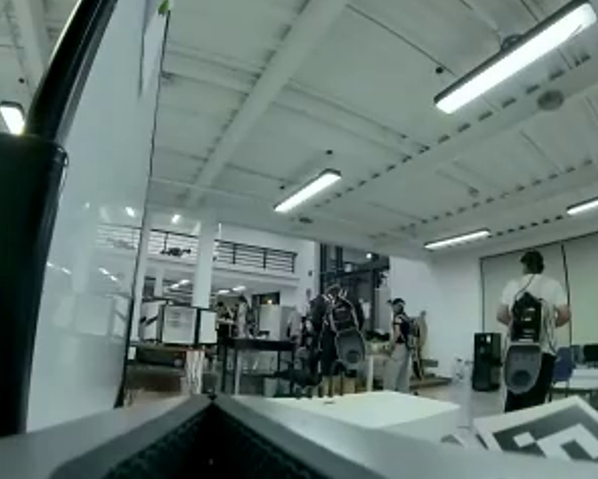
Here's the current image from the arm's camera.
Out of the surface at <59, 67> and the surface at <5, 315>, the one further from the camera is the surface at <59, 67>.
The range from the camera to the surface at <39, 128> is 11cm.
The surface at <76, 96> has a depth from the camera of 13cm.
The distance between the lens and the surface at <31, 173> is 11cm.
